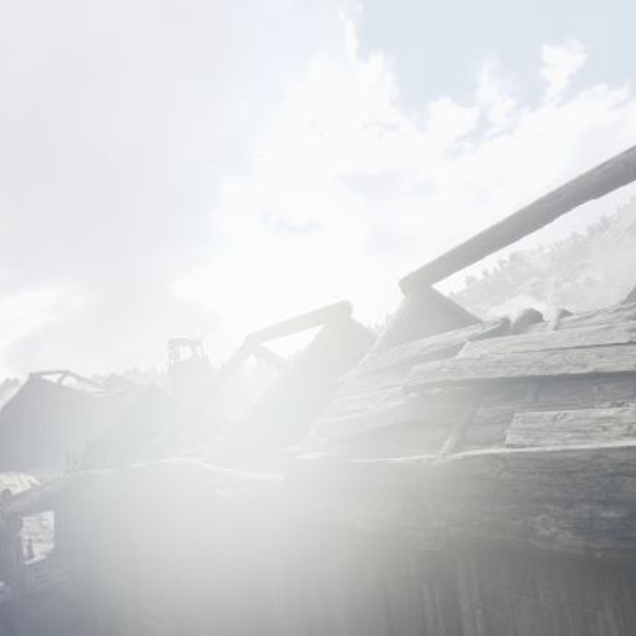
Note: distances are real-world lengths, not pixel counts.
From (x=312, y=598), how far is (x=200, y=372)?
4037cm

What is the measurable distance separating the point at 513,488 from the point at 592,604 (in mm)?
917

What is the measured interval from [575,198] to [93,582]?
55.3 feet

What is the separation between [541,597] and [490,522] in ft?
2.15

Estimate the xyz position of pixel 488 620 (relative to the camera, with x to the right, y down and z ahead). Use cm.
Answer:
(149, 271, 429)

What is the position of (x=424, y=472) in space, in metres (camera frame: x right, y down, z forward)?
(1.03, 1.56, 4.77)

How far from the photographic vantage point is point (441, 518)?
4492 millimetres

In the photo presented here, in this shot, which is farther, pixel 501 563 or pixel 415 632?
pixel 415 632

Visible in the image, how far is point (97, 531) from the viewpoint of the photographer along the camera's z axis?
13720 millimetres

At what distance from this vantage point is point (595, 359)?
4636 millimetres

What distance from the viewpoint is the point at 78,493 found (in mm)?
14821

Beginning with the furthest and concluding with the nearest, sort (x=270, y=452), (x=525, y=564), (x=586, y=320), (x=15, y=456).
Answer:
(x=15, y=456)
(x=270, y=452)
(x=586, y=320)
(x=525, y=564)

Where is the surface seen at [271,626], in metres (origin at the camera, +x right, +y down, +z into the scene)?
(-0.87, 5.60, 8.29)

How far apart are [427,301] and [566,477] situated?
660cm

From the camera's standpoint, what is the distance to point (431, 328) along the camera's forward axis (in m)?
9.93

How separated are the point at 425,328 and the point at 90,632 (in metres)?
14.7

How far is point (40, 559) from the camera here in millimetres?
18974

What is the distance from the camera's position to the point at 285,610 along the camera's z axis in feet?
20.0

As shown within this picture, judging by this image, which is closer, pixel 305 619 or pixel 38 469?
pixel 305 619

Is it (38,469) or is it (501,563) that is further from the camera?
(38,469)

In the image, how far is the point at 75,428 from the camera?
128ft

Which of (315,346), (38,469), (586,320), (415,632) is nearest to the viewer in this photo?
(415,632)

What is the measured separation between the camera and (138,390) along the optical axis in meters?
49.1
